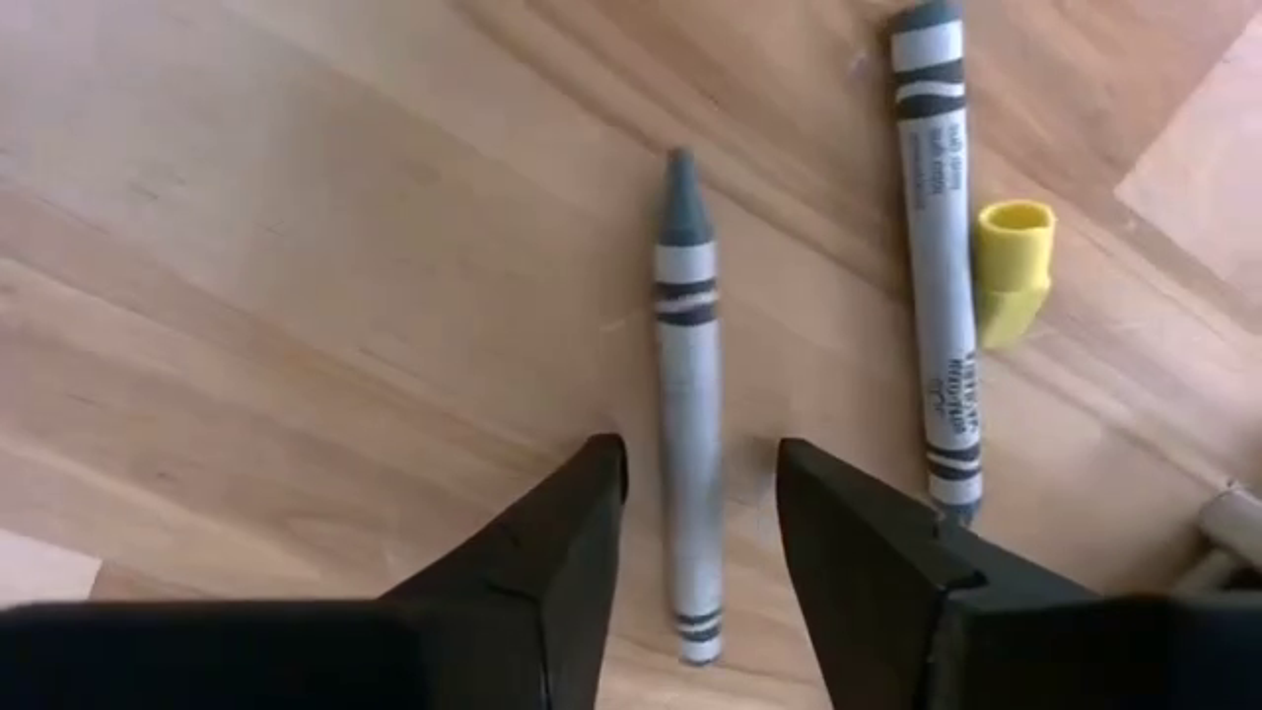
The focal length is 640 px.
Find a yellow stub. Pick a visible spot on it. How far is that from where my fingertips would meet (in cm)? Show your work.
Where the fingertips would meet: at (705, 463), depth ≈ 10.9 cm
Yellow stub: at (1012, 267), depth ≈ 8.7 cm
Forward = object depth - fingertip depth = 8.7 - 10.9 = -2.2 cm
Right of the fingertips ≈ 4.0 cm
Down from the fingertips ≈ -3.0 cm
Distance = √(forward² + right² + down²) = √((-2.2)² + 4.0² + (-3.0)²) = 5.5 cm
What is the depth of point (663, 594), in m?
0.111
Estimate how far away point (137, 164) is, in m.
0.074
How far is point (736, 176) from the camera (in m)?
0.085
